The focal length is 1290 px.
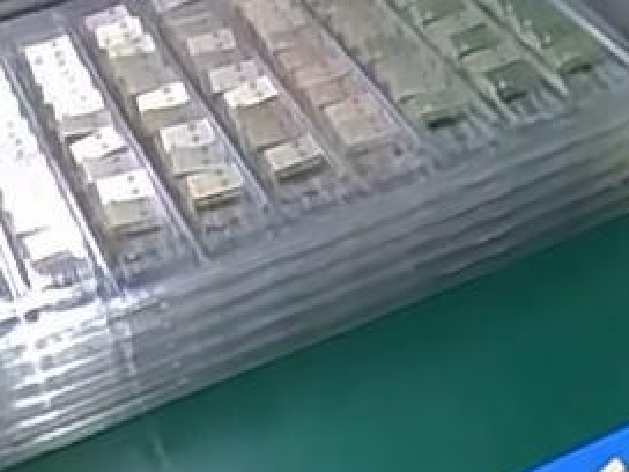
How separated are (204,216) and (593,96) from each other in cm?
14.1

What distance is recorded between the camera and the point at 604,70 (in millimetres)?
459

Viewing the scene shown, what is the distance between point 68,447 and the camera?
42.0 centimetres

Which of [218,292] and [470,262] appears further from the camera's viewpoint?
[470,262]

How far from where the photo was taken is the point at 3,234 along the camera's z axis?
419 millimetres

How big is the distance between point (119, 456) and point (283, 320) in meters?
0.069

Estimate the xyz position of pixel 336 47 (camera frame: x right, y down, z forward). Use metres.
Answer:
(0.008, -0.070, 0.476)

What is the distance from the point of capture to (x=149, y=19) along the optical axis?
505 millimetres

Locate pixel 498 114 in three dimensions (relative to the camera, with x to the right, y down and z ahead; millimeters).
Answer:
(63, -42, 445)

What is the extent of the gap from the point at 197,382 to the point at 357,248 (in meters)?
0.069

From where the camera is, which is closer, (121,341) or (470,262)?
(121,341)

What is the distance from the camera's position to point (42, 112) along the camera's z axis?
464mm

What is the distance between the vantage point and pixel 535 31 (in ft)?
1.549

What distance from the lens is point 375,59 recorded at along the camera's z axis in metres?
0.471

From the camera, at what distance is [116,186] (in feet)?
1.417

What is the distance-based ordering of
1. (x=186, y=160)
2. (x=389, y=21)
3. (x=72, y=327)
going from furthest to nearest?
(x=389, y=21)
(x=186, y=160)
(x=72, y=327)

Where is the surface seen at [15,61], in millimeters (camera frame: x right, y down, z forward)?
(-115, -67, 495)

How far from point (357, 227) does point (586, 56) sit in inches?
4.42

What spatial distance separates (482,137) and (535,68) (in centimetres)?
4.0

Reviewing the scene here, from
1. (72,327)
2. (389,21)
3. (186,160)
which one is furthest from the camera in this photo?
(389,21)

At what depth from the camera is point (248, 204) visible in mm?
422

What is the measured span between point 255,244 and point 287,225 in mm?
12

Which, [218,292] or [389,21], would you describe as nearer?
[218,292]
